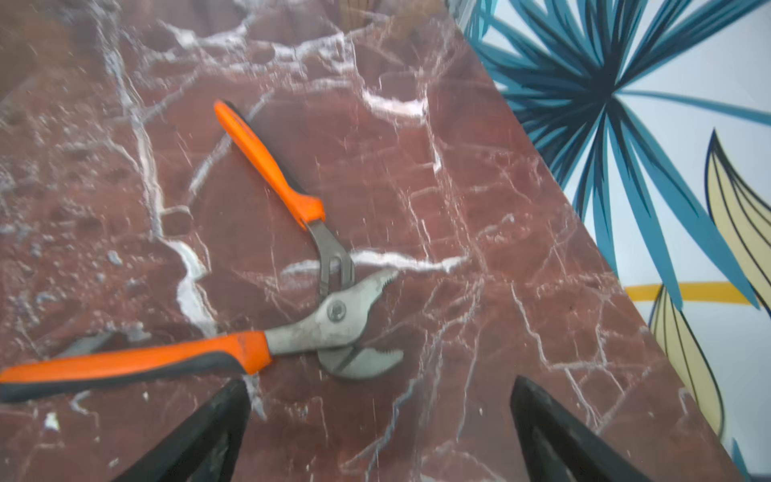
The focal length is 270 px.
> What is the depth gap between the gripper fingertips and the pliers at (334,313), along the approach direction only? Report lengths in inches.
~2.3 inches.
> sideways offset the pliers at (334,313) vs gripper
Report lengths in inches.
Left by 1.1 inches.
